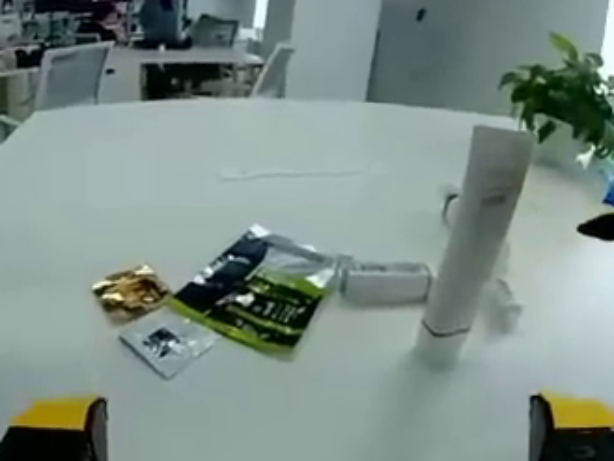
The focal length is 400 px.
the spot at 362,303 observed depth - 35.7 centimetres.
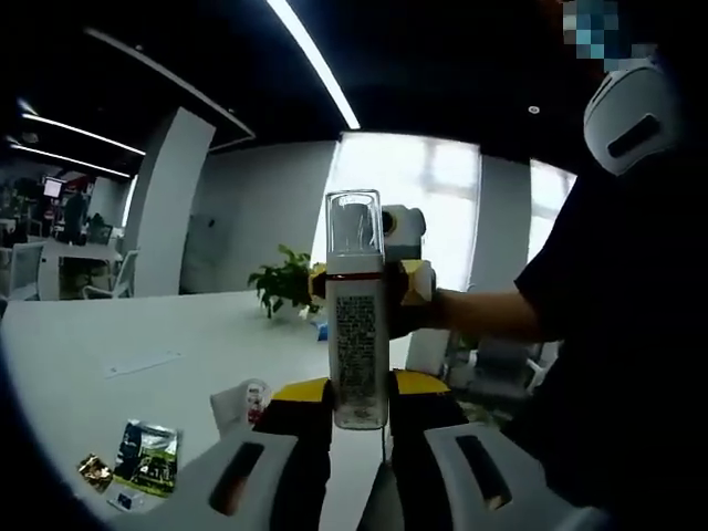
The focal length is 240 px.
the spot at 382,418 observed depth - 9.8 centimetres.
